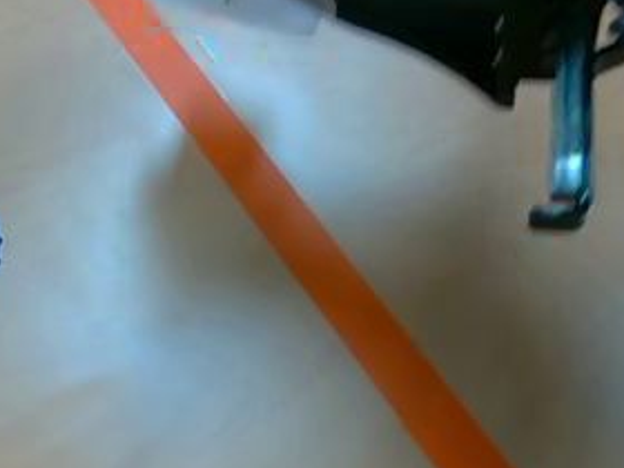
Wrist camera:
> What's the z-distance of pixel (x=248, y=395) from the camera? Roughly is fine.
0.27 meters
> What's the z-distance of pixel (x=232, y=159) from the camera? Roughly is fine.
0.30 meters
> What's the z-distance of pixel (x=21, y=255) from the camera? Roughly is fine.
0.28 meters
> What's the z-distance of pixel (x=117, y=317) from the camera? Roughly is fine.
0.27 meters
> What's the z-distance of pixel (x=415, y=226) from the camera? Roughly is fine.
0.30 meters
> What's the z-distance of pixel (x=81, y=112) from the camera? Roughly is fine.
0.30 meters
